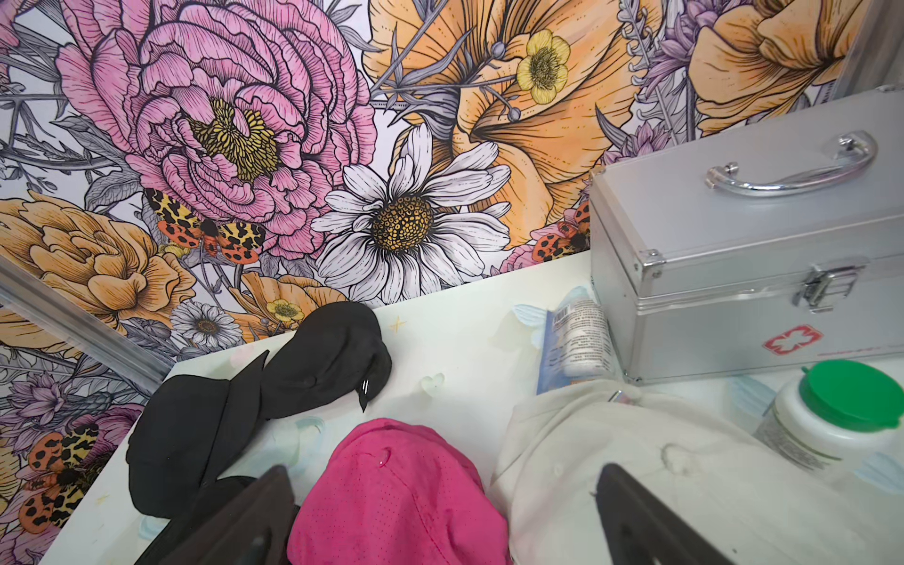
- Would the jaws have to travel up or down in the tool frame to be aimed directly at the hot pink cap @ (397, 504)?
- Down
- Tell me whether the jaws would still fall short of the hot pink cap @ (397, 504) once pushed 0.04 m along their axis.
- Yes
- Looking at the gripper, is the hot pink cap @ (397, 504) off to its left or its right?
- Left
